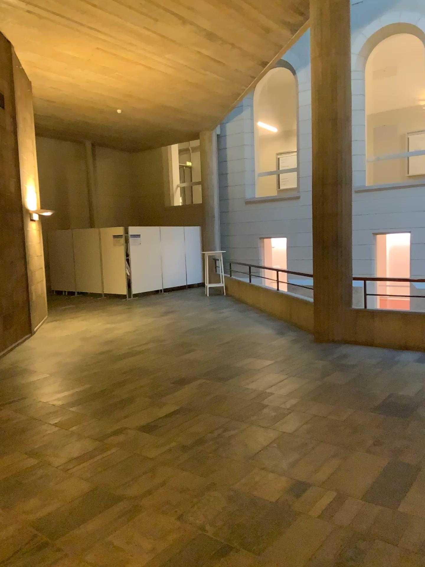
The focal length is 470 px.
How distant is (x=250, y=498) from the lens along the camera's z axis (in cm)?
276

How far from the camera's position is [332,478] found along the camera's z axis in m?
2.95

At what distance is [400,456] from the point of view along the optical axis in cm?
321

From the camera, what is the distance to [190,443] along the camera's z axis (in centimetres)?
353

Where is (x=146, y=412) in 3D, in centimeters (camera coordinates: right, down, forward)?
(-58, 119, 416)

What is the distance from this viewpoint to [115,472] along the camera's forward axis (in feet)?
10.2

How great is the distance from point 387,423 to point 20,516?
8.97ft

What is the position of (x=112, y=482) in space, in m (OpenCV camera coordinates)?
(-0.63, 1.30, 2.98)

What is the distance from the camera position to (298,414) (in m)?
4.02

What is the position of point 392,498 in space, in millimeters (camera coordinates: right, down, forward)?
(1039, 1274, 2713)

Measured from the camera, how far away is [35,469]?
3.19 meters

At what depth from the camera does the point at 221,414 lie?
408 cm

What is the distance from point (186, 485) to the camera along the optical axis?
2926 millimetres

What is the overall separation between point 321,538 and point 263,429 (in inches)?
53.3
